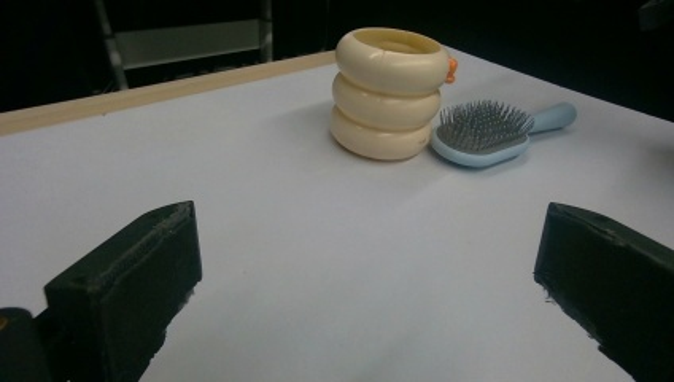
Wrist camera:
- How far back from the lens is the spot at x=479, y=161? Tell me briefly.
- 0.329 m.
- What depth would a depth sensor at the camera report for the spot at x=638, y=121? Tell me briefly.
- The camera is 0.475 m from the spot at x=638, y=121.
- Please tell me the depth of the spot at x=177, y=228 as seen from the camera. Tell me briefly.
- 0.075 m or so.
